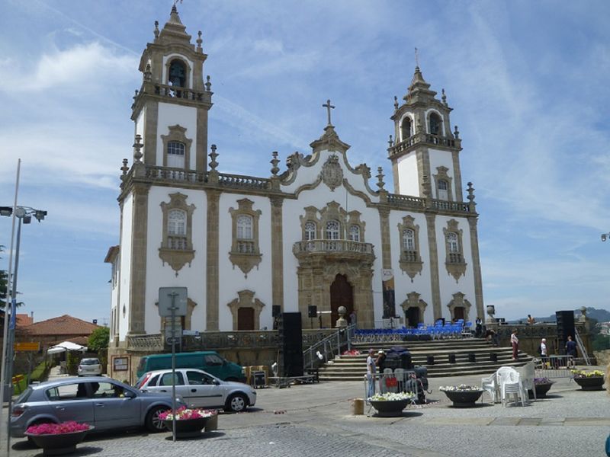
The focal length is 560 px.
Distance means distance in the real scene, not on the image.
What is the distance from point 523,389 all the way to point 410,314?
23690mm

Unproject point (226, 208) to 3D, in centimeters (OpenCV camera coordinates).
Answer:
(-459, -119, 3288)

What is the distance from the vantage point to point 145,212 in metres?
30.3

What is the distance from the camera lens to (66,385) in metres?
12.4

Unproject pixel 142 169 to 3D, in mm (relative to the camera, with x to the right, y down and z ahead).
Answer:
(-8915, -3236, 30688)

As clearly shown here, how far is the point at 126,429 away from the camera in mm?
12852

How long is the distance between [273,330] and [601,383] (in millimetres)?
14701

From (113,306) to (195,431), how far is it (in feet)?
83.0

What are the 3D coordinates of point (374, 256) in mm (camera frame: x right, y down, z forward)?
(4445, 1793, 36094)

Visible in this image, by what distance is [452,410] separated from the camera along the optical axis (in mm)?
14156

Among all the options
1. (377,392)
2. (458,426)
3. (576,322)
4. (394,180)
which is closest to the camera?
(458,426)

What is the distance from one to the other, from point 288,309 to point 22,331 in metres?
26.6

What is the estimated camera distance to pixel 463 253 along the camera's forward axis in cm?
4072

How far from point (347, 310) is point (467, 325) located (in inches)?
291

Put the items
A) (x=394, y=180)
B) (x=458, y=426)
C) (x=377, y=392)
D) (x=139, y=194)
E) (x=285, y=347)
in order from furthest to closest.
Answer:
(x=394, y=180), (x=139, y=194), (x=285, y=347), (x=377, y=392), (x=458, y=426)

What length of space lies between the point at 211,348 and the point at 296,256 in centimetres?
1017

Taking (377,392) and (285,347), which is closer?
(377,392)

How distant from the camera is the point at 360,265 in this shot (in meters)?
35.3

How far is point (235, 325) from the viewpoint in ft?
103

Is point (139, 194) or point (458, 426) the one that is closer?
point (458, 426)

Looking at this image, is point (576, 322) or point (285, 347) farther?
point (576, 322)

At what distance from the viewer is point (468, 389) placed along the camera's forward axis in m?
14.8

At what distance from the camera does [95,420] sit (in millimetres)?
12289
